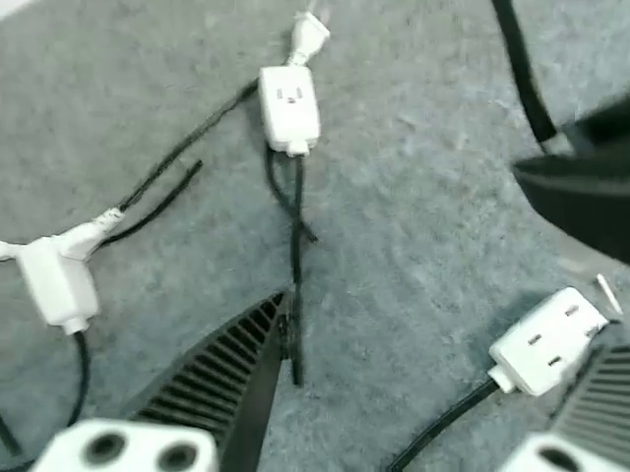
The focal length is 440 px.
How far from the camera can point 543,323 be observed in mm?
204

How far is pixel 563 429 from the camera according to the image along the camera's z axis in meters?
0.080

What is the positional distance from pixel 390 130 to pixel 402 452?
17.5 cm

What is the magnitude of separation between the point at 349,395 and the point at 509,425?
75 mm

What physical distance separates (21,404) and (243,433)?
23.5 cm

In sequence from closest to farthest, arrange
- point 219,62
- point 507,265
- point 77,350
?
point 507,265 < point 77,350 < point 219,62

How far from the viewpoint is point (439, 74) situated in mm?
272

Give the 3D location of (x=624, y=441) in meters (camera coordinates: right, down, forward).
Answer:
(0.053, 0.035, 0.075)

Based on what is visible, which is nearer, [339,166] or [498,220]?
[498,220]

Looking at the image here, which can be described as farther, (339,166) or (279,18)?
(279,18)

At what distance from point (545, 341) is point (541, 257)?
0.159ft

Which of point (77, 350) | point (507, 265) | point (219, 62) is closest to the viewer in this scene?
point (507, 265)

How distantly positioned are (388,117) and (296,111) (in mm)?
57

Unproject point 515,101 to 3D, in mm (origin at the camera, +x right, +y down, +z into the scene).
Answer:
(117, -78, 259)

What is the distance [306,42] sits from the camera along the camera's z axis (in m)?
0.283

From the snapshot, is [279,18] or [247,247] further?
[279,18]

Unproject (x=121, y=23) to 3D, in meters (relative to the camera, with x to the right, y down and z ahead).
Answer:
(-0.143, -0.159, 0.333)

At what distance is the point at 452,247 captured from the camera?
0.239 meters

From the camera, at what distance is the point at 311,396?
228mm

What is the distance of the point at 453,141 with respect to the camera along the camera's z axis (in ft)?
0.846

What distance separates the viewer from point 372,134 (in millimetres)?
268

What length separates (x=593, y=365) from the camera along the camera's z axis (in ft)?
0.302

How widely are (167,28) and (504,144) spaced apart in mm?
245
